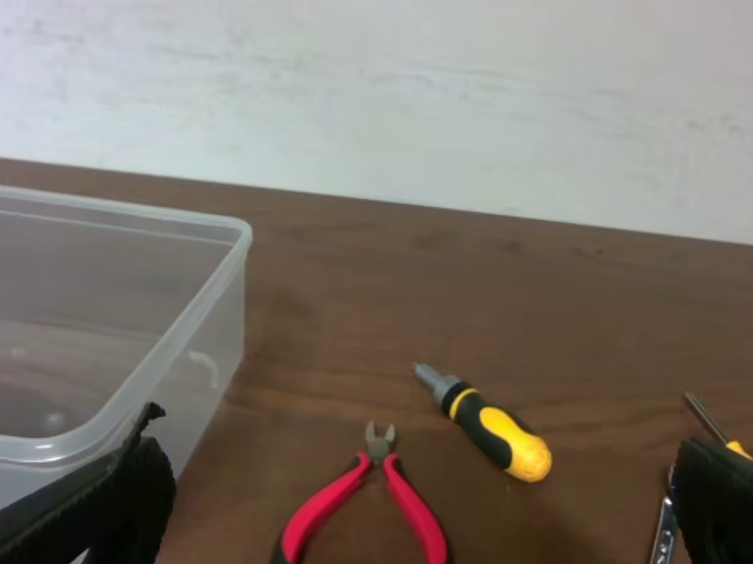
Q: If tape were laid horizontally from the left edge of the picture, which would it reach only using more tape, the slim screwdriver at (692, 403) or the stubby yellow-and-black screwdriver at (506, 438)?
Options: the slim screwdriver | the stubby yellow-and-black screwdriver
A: the slim screwdriver
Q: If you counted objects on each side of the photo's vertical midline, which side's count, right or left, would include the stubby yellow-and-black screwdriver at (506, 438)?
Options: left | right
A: right
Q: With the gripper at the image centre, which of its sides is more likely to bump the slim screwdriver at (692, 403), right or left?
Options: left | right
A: right
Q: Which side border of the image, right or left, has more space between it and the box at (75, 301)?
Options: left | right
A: right
